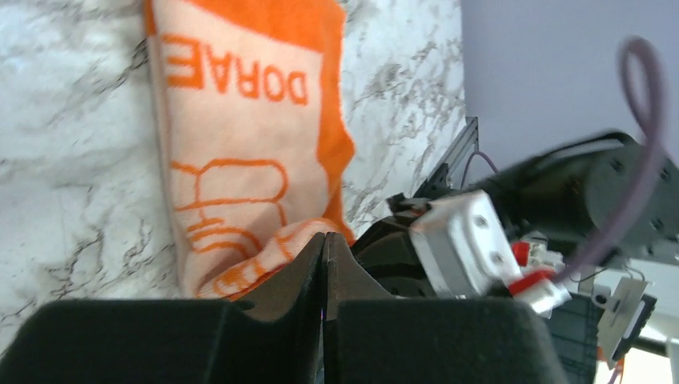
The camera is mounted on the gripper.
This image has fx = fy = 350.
Check if the spot at pixel [56, 257] is closer to camera than the spot at pixel [439, 170].
yes

Which of the spot at pixel [274, 176] and the spot at pixel [148, 106] is the camera farther from?
the spot at pixel [274, 176]

Which of the spot at pixel [247, 245] and the spot at pixel [174, 156] is the camera farther from?
the spot at pixel [247, 245]

